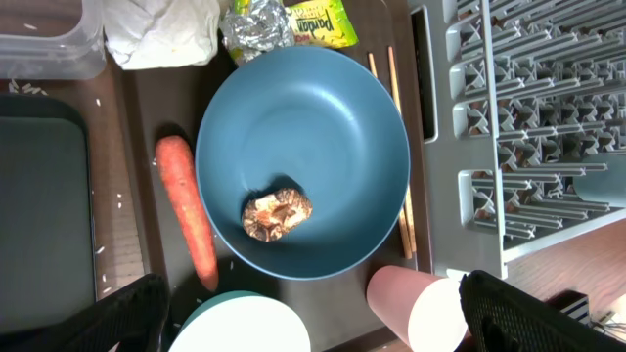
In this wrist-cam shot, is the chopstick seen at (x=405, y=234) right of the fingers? yes
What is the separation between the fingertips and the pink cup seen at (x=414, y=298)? Something like 22.0 centimeters.
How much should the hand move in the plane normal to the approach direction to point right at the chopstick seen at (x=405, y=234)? Shift 10.5 centimeters to the right and 15.2 centimeters down.
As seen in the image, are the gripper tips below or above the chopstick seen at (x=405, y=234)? The gripper tips appear below the chopstick seen at (x=405, y=234) in the image.
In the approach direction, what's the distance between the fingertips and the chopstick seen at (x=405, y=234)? Approx. 23.3 centimeters.
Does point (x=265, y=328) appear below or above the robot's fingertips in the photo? In the photo, point (x=265, y=328) is below the robot's fingertips.
